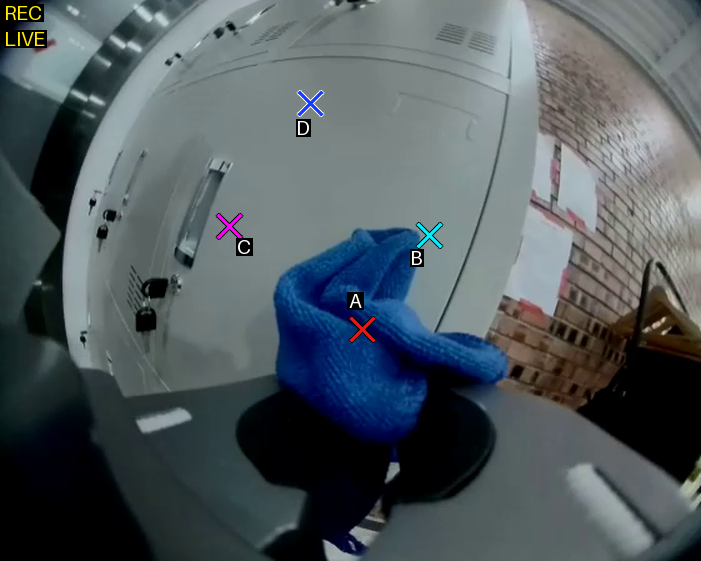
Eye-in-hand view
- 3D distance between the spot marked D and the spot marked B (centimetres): 15.1
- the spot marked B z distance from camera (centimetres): 10.3
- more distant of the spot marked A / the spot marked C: spot marked C
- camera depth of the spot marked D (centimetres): 12.2
